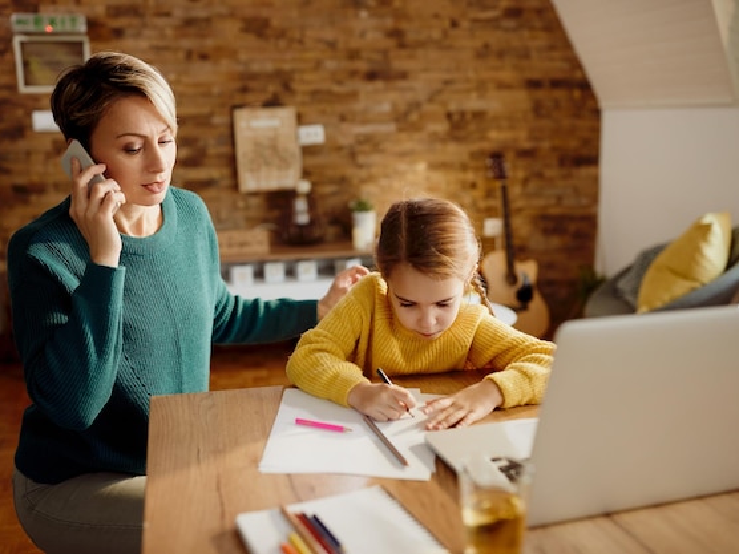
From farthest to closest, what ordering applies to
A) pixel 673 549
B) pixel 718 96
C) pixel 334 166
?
pixel 334 166, pixel 718 96, pixel 673 549

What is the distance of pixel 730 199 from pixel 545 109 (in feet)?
4.12

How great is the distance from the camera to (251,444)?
1.06 metres

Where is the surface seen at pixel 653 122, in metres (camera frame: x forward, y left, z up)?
(4.11, -1.52, 0.82)

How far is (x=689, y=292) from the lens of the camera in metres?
3.20

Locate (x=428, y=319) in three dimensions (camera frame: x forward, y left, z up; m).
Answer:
(1.32, -0.10, -0.07)

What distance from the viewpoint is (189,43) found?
13.1 ft

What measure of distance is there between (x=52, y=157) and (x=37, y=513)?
306 cm

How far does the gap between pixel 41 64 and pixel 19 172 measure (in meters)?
0.56

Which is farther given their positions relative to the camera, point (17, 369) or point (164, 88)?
point (17, 369)

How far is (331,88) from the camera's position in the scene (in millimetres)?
4177

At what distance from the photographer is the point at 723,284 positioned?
10.2 feet

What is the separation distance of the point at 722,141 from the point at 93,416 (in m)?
3.30

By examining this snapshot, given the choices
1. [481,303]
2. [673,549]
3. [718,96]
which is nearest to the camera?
[673,549]

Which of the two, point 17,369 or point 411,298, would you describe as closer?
point 411,298

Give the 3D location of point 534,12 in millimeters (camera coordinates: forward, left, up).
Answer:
(4304, -928, 1484)

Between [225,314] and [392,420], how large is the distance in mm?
671

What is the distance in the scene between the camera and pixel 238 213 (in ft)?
13.9

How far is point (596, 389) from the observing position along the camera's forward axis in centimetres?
79

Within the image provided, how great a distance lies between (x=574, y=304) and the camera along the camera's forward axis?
466cm

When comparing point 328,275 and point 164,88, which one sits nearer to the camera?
point 164,88

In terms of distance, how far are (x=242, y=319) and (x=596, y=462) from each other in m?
1.01

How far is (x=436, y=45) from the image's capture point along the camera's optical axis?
13.9 ft
